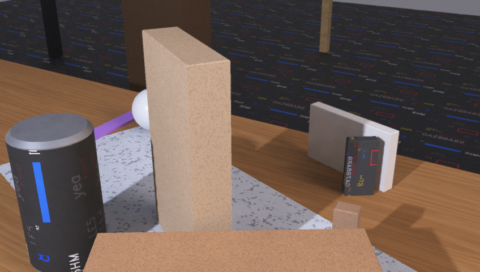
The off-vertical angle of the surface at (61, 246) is 0 deg.
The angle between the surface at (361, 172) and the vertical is 0 deg.
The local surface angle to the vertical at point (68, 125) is 90 deg.
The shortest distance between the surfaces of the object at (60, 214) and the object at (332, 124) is 10.5 inches.
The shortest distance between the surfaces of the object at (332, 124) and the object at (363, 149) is 0.2 inches.
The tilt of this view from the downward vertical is 66 deg.
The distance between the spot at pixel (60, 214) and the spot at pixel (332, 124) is 12.3 inches.
